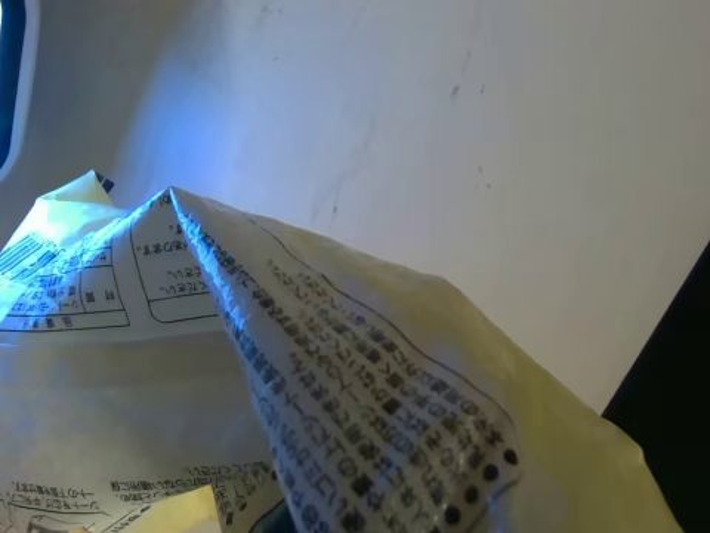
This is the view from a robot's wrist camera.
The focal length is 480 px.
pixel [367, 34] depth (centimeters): 19.8
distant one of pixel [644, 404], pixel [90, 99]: pixel [644, 404]
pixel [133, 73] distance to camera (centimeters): 20.0
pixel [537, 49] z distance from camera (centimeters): 20.0
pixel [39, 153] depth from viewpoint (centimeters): 20.7
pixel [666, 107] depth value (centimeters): 20.6
